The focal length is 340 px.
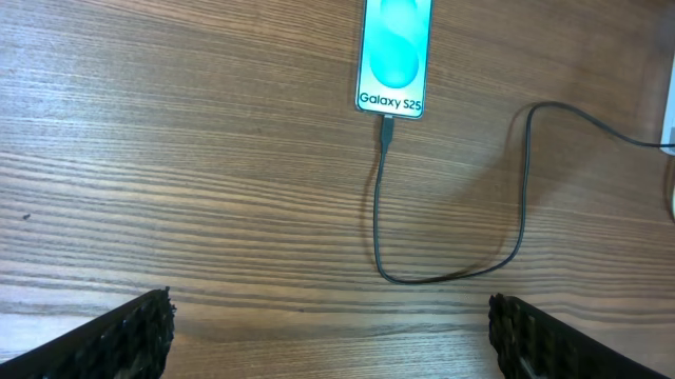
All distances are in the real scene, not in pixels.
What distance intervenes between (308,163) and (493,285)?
253 millimetres

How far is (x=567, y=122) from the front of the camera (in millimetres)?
404

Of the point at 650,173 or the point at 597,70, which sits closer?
the point at 597,70

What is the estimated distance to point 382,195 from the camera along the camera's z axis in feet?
1.121

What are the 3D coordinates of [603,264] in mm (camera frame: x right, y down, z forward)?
(341, 96, 435)

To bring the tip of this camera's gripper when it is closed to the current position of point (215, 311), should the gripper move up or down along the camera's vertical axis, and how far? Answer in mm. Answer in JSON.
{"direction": "down", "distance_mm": 74}

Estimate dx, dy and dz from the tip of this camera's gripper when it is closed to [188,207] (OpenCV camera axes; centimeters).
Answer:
(-12.7, -1.9, 19.6)

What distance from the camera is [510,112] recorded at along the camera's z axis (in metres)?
0.380

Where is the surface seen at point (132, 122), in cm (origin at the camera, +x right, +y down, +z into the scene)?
(-16.7, -5.5, 27.6)

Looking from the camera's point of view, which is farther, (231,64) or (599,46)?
(599,46)

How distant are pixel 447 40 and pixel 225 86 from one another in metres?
0.229

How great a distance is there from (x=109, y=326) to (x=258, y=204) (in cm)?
24.0

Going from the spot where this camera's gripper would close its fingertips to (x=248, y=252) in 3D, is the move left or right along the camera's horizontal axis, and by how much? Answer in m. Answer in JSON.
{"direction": "left", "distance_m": 0.080}

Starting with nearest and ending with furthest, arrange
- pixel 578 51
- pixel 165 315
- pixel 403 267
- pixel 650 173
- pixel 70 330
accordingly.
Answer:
pixel 165 315, pixel 70 330, pixel 403 267, pixel 578 51, pixel 650 173

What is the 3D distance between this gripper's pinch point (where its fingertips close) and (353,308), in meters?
0.260

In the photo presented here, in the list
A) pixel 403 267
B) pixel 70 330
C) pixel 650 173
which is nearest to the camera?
pixel 70 330

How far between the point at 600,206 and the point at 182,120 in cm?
49.0

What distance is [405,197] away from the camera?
0.349 meters

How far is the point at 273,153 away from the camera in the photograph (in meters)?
0.309

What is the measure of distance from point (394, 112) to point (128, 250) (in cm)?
26.6

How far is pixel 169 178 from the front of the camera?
28.6cm

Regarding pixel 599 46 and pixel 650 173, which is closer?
pixel 599 46

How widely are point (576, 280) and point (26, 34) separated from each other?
60.2 cm

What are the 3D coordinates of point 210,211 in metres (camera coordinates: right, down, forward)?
(-0.111, 0.018, 0.297)

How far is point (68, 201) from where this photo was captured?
26.6cm

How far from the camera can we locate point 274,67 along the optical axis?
12.01 inches

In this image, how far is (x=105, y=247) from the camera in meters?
0.275
